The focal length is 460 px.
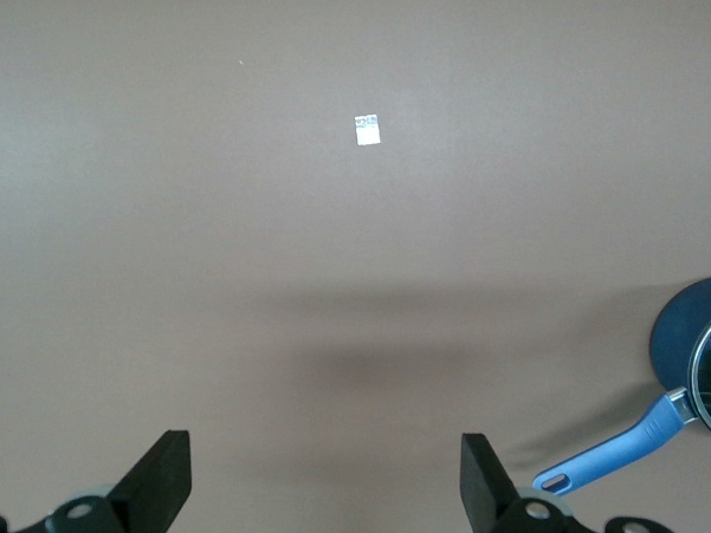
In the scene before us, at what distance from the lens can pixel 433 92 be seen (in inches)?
19.22

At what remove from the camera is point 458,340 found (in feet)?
1.732

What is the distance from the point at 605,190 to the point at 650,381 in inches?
8.79

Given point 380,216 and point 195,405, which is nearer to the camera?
point 380,216

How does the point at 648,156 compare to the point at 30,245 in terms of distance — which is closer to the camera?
the point at 648,156

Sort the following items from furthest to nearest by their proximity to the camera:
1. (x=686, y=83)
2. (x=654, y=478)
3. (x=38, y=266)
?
(x=38, y=266) → (x=654, y=478) → (x=686, y=83)

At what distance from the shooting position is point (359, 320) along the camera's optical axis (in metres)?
0.535

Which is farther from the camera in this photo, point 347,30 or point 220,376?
point 220,376

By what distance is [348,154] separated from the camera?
507mm

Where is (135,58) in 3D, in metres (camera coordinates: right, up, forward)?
(-0.248, 0.234, 0.513)

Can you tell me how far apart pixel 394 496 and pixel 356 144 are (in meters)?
0.428

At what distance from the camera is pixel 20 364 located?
58.9 cm

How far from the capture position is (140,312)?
561mm

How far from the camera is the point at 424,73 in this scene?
486mm

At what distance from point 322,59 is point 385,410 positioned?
1.336 ft

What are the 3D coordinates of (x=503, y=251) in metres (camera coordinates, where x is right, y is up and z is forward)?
(0.164, 0.017, 0.507)

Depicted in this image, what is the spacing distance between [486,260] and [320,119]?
241 mm

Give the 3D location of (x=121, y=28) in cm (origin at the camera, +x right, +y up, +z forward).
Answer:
(-26.2, 26.6, 51.0)

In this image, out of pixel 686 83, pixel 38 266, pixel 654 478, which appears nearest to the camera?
pixel 686 83

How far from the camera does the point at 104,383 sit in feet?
1.907

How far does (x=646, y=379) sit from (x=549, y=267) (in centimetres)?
17.2

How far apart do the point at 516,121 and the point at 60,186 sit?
20.88 inches

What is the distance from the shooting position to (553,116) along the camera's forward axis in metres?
0.480
